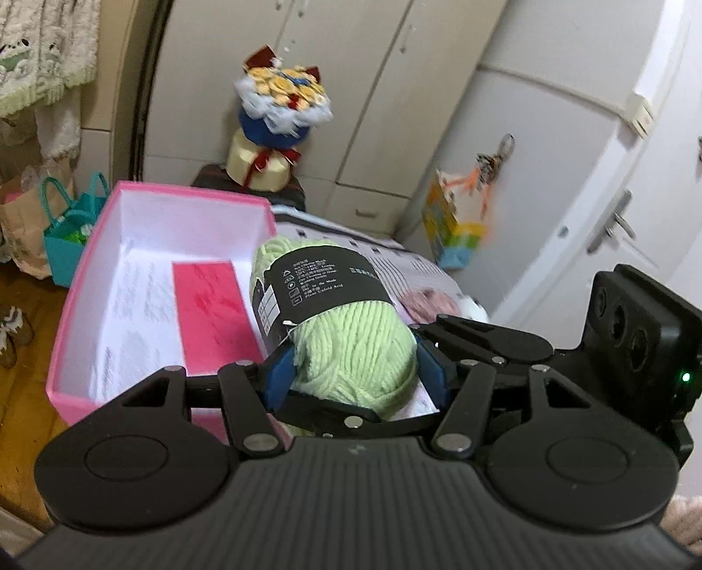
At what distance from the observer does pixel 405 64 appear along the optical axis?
0.92 meters

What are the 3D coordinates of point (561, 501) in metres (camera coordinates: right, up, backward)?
(0.037, -0.039, -0.039)

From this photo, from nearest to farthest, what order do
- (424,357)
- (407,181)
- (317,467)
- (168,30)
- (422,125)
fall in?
(317,467) < (424,357) < (168,30) < (422,125) < (407,181)

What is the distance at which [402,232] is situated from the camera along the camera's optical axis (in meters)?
1.43

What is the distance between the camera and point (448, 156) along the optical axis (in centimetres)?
117.4

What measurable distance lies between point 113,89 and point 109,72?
0.221ft

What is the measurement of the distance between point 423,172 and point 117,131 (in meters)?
1.23

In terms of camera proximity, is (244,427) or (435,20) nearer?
(244,427)

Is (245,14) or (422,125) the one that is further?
(422,125)

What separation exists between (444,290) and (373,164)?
0.73 m

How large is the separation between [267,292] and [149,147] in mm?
1033

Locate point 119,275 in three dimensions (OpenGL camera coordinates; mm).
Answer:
(-300, 8, -350)

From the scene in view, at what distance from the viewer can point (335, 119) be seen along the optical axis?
101.2 cm

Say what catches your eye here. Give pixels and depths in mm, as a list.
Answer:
- pink box (87,281): 236 mm
- light-green yarn skein (347,334): 140 mm
- red card (210,307): 383 mm

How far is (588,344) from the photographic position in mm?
147

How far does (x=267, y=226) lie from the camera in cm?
39.8

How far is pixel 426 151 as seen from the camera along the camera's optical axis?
120.4 centimetres

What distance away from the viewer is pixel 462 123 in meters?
1.10
